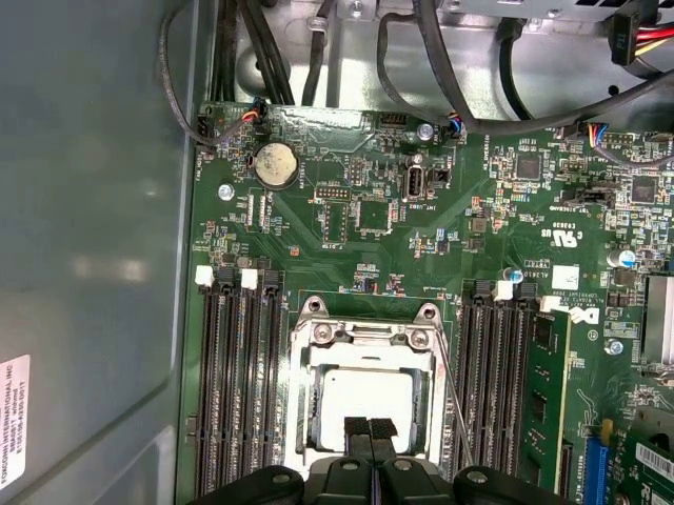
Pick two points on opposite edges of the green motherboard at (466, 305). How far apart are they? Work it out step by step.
Physical size ≈ 22.6 cm
Opposite edges: (187, 305), (645, 306)
Size in pixels = sqrt((645 - 187)^2 + (306 - 305)^2) = 458 px
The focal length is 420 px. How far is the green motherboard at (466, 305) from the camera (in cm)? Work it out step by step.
Depth = focal length * physical size / size in pixels = 420 * 22.6 / 458 = 20.7 cm
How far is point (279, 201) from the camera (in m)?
0.203
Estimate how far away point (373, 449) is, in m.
0.122
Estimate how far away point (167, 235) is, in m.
0.184
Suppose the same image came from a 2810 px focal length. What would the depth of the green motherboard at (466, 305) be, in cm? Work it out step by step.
Depth = focal length * physical size / size in pixels = 2810 * 22.6 / 458 = 138.7 cm
